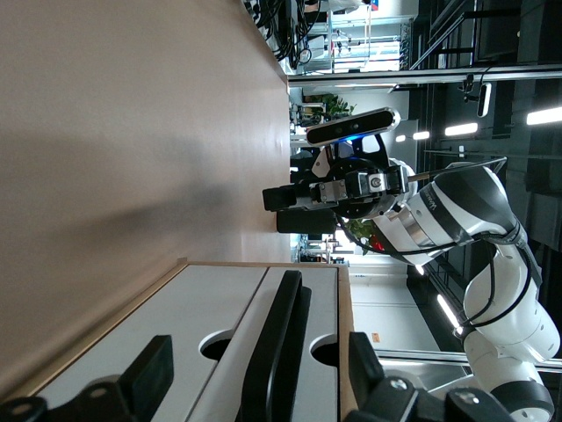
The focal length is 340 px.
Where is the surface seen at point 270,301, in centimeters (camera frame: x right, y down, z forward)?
(-1.2, 8.1, 31.8)

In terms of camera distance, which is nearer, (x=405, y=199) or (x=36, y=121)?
(x=36, y=121)

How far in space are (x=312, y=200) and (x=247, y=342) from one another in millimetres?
225

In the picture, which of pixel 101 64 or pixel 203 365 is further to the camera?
pixel 101 64

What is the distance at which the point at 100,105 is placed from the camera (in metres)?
0.284

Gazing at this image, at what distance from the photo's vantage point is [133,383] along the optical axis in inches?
4.53

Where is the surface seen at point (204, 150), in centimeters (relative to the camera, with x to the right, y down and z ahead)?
(-11.9, -9.5, 50.8)

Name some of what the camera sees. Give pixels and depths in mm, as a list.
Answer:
- handle (277, 352): 186 mm

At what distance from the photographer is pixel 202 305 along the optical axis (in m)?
0.317

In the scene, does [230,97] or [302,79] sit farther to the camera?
[302,79]

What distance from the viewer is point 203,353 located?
0.255 m

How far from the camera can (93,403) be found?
10.1 centimetres

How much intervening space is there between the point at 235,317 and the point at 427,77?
1.296 metres

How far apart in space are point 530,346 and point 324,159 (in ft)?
1.577

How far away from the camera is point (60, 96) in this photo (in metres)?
0.241

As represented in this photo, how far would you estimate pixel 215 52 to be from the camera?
0.551 m

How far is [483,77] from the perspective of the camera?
4.083 ft

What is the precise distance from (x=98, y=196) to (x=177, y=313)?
12.1 centimetres
